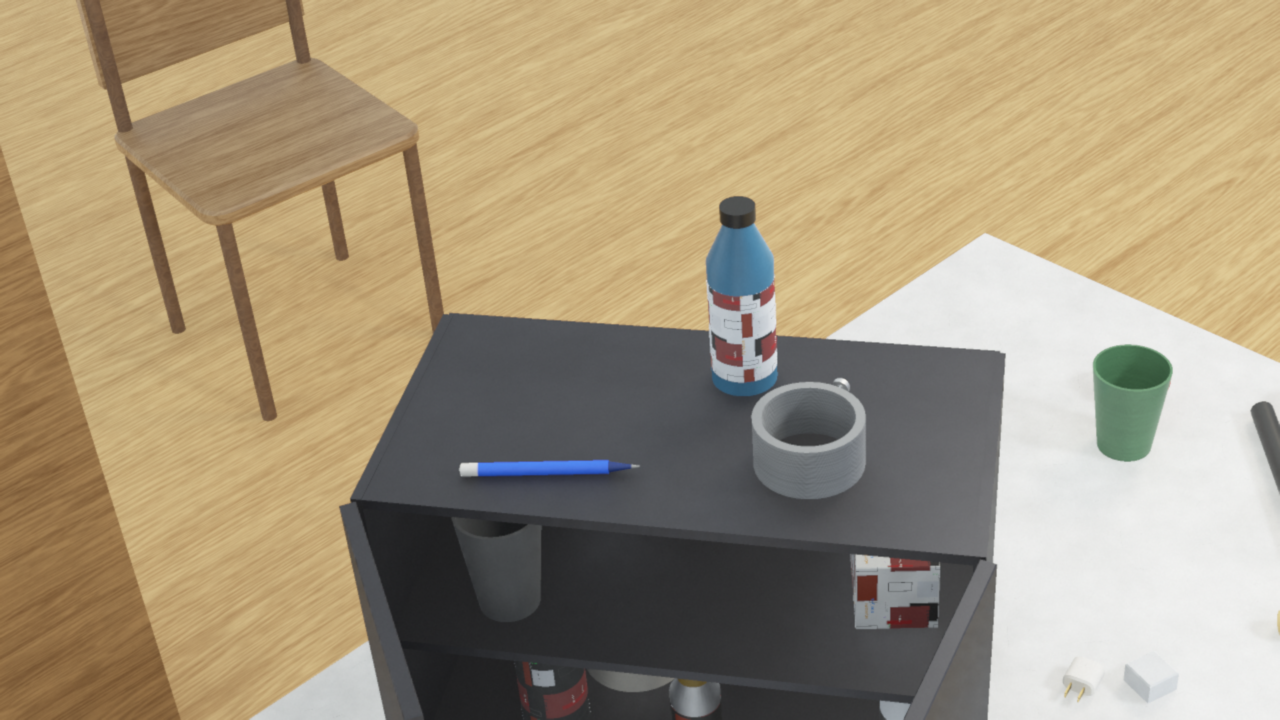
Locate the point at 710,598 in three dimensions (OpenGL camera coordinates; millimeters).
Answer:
(62, -209, -1629)

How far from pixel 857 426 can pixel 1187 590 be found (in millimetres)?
544

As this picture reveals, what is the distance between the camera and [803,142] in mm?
4144

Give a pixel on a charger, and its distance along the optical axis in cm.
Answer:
(1083, 677), 172.6 cm

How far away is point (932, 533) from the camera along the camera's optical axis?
1.440m

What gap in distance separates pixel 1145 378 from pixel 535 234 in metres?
2.082

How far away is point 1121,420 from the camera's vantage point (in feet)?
6.421

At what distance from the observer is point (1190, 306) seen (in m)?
3.549

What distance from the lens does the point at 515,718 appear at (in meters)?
1.747

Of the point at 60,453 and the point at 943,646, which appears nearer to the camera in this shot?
the point at 943,646

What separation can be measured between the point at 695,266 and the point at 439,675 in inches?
82.47

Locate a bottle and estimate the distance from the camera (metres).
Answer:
(741,303), 1.537 metres

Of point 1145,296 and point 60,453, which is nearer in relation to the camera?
point 60,453

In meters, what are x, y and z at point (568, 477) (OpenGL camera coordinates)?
(-0.059, -0.096, -1.524)

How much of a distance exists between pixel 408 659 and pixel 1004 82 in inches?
117.27

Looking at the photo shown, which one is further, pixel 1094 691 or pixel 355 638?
pixel 355 638

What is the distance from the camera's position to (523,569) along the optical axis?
158.5cm

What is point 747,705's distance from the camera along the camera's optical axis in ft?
5.709

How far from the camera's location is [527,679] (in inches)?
65.65
